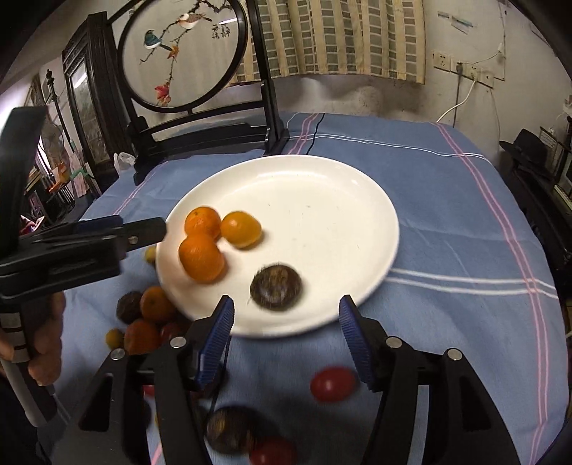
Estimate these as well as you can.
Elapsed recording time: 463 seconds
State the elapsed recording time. The elapsed recording time is 463 seconds.
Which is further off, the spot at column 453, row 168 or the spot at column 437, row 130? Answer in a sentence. Between the spot at column 437, row 130 and the spot at column 453, row 168, the one that lies farther from the camera is the spot at column 437, row 130.
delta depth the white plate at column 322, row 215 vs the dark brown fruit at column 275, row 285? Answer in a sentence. With the dark brown fruit at column 275, row 285 set to zero depth, the white plate at column 322, row 215 sits at 8.1 cm.
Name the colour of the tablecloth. The tablecloth is blue, with some pink and white stripes.
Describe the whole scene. A table holds a large white plate with three orange fruits and a dark round item on it, and more round produce lies around the plate. Black gripper fingers reach in from the bottom, and a hand holds another black device at the left. Behind the table are a round framed panel decorated with birds and a patterned curtain.
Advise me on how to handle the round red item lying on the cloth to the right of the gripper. Grip it gently around its sides so that it doesn't get bruised or roll away.
